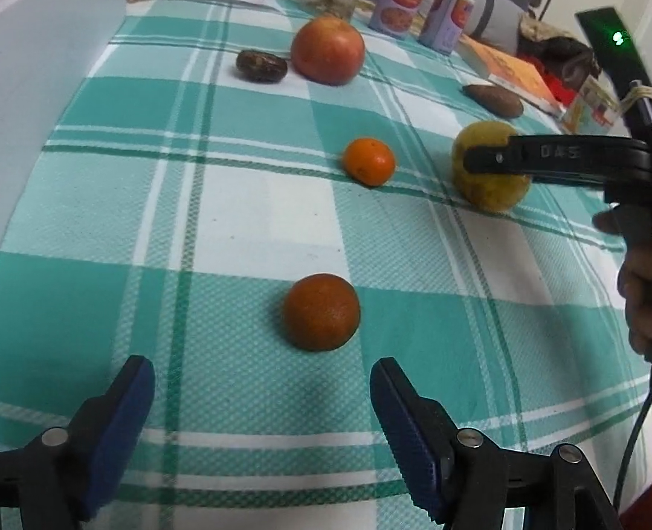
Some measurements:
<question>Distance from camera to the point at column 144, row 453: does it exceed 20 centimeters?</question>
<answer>No.</answer>
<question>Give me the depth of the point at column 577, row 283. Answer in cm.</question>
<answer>26.8 centimeters.</answer>
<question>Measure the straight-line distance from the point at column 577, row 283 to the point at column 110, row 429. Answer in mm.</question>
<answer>334 millimeters.</answer>
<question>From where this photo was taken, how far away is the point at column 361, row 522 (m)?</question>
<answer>0.119 meters.</answer>
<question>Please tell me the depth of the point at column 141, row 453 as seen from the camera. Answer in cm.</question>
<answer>10.8 centimeters.</answer>
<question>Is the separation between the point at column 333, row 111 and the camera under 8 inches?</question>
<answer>No.</answer>
